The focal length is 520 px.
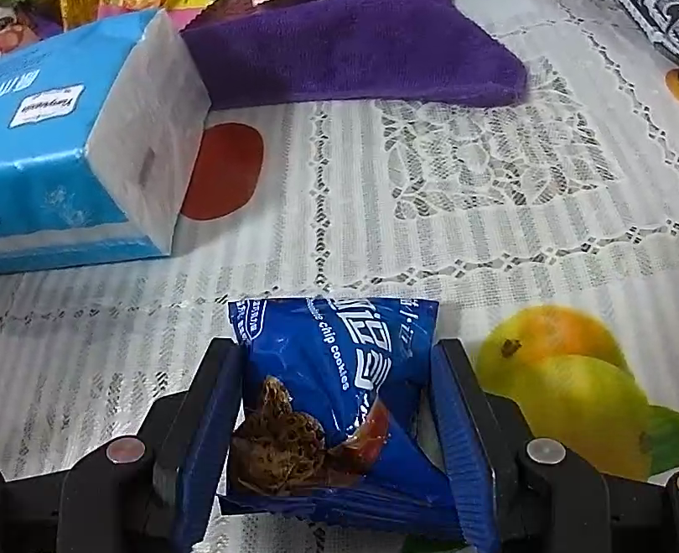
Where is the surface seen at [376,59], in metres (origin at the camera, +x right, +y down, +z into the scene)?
(0.015, -0.083, 0.186)

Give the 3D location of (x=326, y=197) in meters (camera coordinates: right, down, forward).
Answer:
(-0.004, -0.026, 0.170)

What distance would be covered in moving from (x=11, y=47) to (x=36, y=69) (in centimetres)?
12.8

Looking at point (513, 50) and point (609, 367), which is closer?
point (609, 367)

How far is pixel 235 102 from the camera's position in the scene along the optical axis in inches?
8.32

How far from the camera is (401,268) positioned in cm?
14.8

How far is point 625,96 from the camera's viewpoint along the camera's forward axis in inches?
6.56

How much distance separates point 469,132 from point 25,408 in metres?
0.179

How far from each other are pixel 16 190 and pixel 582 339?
0.551 ft

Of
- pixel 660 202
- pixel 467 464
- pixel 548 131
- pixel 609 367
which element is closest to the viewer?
pixel 467 464

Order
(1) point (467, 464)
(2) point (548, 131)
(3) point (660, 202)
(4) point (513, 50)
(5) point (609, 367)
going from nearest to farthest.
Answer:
(1) point (467, 464) < (5) point (609, 367) < (3) point (660, 202) < (2) point (548, 131) < (4) point (513, 50)

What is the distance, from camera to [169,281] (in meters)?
0.162

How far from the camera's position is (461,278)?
142 millimetres

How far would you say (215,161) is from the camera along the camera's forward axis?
7.57 inches

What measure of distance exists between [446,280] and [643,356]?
2.31 inches

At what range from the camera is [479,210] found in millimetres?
154

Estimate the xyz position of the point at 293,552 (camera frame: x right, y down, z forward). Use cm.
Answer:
(-1.0, 6.3, 10.5)

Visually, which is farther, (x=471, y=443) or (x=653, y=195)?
(x=653, y=195)

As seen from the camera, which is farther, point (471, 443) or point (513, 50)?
point (513, 50)

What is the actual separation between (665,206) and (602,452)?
0.268 ft

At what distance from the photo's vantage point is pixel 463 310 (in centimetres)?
13.6

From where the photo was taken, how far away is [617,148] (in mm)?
155

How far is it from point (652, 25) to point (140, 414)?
247 mm
